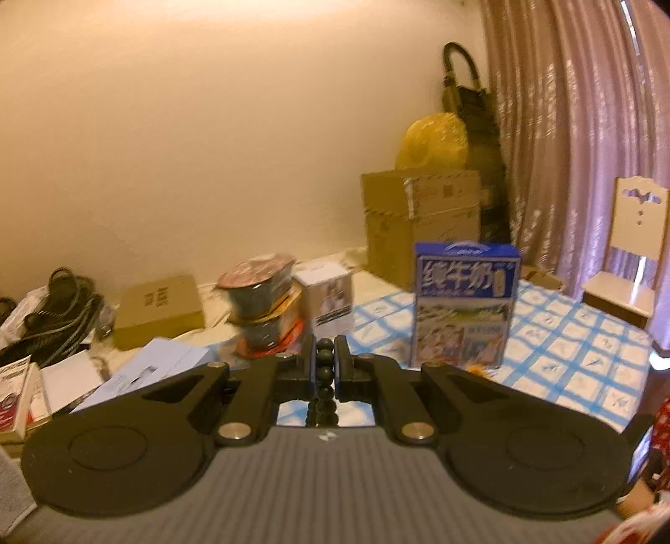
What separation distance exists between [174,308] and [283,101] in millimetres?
911

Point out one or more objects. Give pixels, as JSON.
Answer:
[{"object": "dark bead bracelet", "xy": [323, 376]}]

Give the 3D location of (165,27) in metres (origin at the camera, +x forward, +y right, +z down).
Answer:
(0.833, -0.632, -0.935)

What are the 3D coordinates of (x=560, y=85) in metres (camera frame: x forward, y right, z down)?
(1.180, 1.346, -1.028)

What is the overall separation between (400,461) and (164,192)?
1.21 m

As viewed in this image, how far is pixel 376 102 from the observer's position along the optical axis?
4.509 feet

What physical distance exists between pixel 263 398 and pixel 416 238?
98.7cm

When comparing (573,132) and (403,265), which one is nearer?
(403,265)

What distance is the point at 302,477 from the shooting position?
0.154 feet

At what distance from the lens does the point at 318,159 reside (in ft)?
4.30

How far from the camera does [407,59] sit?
1392 millimetres

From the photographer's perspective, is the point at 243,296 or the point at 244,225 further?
the point at 244,225

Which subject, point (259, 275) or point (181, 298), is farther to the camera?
point (181, 298)

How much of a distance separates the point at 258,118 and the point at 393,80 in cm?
76.4

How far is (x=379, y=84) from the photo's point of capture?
135.5 cm

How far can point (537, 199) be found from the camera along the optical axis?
5.240 ft

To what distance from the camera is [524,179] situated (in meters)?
1.66

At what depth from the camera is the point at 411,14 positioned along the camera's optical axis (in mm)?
1326
